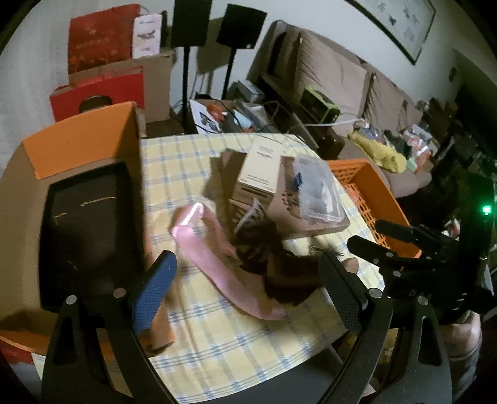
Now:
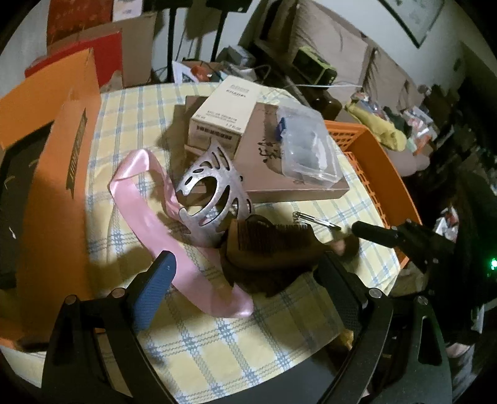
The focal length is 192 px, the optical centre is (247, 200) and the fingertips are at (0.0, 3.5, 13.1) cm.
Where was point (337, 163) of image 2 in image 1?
[340, 206]
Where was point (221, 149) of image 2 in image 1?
[260, 206]
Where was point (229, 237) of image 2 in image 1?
[267, 266]
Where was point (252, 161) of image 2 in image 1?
[279, 211]
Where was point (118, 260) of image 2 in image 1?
[186, 286]
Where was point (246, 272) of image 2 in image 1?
[279, 289]
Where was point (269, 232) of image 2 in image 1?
[294, 261]
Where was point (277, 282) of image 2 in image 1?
[300, 295]
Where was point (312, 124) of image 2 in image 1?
[321, 174]
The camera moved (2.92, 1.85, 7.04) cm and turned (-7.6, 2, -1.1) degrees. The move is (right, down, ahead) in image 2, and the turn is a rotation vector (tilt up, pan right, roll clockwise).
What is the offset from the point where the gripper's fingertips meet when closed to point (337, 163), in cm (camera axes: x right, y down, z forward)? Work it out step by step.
Same point in image 1: (340, 206)
Lens distortion: too large to triangulate
Depth by eye: about 19.4 cm
Right of the camera: about 10.1 cm
Down from the camera: about -4.1 cm
Offset = (right, down, depth) - fingertips = (10.1, -4.1, 19.4) - (0.0, 3.5, 13.1) = (10.1, -7.6, 6.3) cm
Between the fingers? no
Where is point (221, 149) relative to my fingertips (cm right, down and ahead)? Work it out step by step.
Same point in image 1: (260, 206)
Lens distortion: too large to triangulate
Depth by eye: about 15.0 cm
Right of the camera = (x - centre x) * depth / focal length = (221 - 247) * 15.0 / 192 = -2.0 cm
Down from the camera = (y - centre y) * depth / focal length = (149 - 200) * 15.0 / 192 = -4.0 cm
Offset = (right, down, depth) - fingertips = (-2.0, -4.0, 15.0) - (0.0, 3.5, 13.1) = (-2.0, -7.5, 1.9) cm
Between the fingers? no
